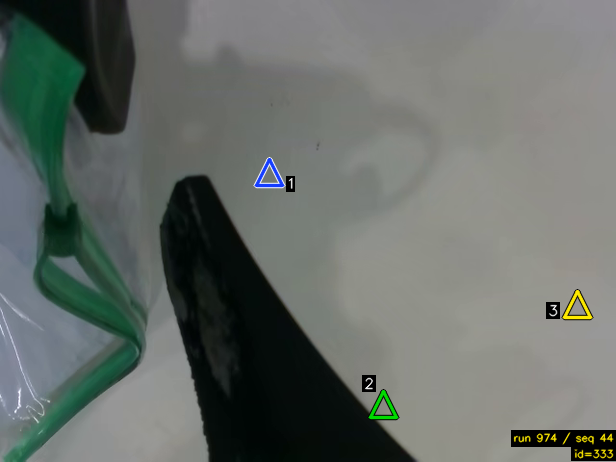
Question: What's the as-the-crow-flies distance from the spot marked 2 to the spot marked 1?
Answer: 0.172 m.

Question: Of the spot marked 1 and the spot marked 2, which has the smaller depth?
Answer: The spot marked 1.

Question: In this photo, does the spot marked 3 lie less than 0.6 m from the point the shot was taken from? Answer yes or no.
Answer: Yes.

